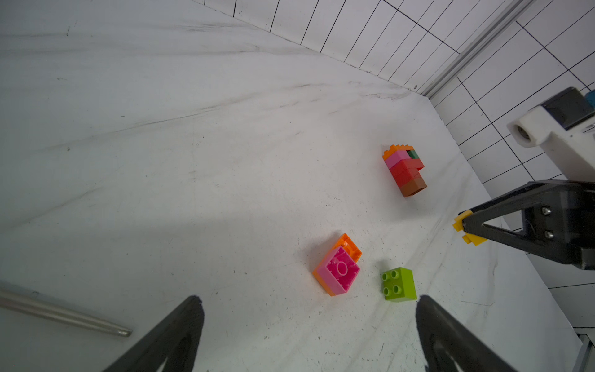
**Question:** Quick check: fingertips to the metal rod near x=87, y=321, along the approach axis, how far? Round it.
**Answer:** 2 cm

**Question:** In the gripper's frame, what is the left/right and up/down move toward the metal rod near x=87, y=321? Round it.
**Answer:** left by 14 cm / down by 5 cm

